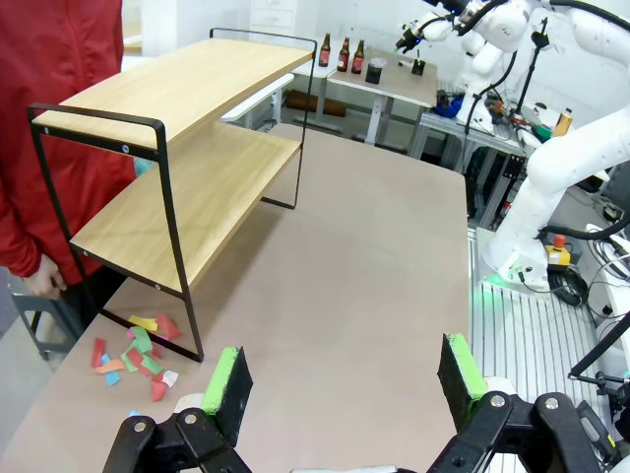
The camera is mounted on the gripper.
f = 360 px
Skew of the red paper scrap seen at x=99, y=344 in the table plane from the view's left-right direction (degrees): 88
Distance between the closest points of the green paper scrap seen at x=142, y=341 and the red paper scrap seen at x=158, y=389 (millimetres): 54
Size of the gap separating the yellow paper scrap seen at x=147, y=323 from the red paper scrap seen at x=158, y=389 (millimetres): 92
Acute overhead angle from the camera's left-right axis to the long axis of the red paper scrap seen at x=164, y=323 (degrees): 41
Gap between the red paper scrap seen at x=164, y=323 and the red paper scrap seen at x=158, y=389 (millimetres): 78
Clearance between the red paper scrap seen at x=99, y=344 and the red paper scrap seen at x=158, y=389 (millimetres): 94
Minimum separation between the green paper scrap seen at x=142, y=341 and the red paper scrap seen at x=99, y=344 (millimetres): 49
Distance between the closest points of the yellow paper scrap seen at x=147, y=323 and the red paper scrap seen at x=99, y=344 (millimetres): 56
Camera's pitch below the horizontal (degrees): 42
